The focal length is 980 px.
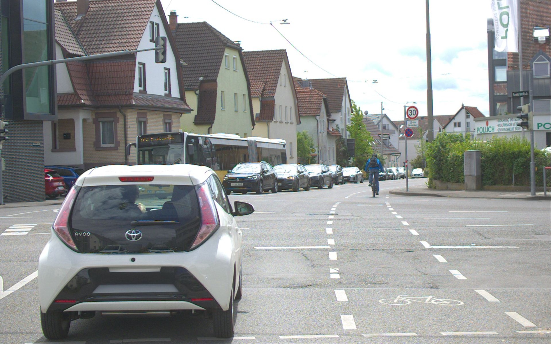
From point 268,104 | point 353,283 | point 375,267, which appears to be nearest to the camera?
point 353,283

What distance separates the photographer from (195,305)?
7.61 m

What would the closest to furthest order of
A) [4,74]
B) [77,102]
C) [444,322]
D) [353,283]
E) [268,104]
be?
[444,322], [353,283], [4,74], [77,102], [268,104]

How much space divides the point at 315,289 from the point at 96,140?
42283 millimetres

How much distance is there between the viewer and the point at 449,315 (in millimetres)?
9786

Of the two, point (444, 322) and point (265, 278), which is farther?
point (265, 278)

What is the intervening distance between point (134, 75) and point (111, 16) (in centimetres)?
509

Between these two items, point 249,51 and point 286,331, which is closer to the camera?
point 286,331

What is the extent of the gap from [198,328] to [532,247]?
10.3m

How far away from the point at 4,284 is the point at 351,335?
528 cm

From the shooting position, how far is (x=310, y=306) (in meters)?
10.3

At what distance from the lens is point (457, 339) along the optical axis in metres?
8.46

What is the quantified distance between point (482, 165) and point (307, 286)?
2777 centimetres

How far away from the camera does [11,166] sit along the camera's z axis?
124 feet

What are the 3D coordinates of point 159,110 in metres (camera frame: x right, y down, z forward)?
(-6.39, -3.23, 55.13)

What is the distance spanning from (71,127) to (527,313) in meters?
45.5

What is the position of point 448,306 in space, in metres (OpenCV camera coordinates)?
(1.85, 1.45, 10.40)

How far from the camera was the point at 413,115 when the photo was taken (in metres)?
42.4

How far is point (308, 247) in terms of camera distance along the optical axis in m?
16.5

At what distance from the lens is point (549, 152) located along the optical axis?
36.7 metres

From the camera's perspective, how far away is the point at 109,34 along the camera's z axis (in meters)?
54.3

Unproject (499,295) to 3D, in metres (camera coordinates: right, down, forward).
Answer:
(2.59, 1.45, 11.28)

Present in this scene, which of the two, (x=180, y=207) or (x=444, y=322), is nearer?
(x=180, y=207)
